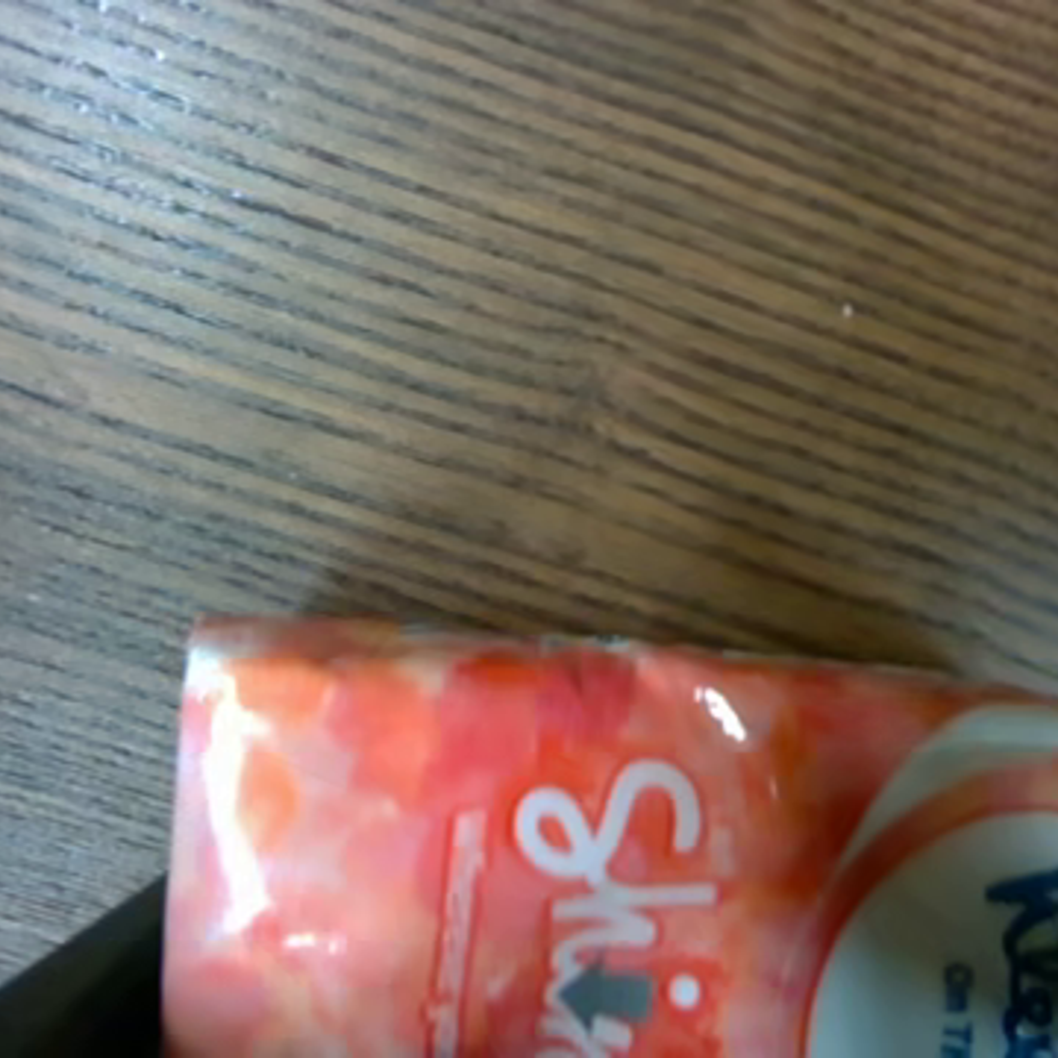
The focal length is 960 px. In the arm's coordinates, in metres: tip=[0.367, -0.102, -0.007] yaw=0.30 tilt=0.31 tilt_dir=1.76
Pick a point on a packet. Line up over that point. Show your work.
Packet: pixel (548, 847)
Spot straight below the gripper: (621, 868)
Gap right in the image ≈ -0.006 m
Gap up in the image ≈ 0.015 m
Image right, in the arm's axes = (cos(yaw), sin(yaw)) = (cos(0.30), sin(0.30)) = (0.955, 0.296)
Image up, in the arm's axes = (-sin(yaw), cos(yaw)) = (-0.296, 0.955)
Move = gap right × image right + gap up × image up = -0.006 × (0.955, 0.296) + 0.015 × (-0.296, 0.955) = (-0.010, 0.013) m
Target = tip + move = (0.367, -0.102) + (-0.010, 0.013) = (0.357, -0.089) m
Length of the move = √((-0.010)² + 0.013²) = 0.016 m
Lined up before moving (within 0.02 m)? 0.016 < 0.02, so yes
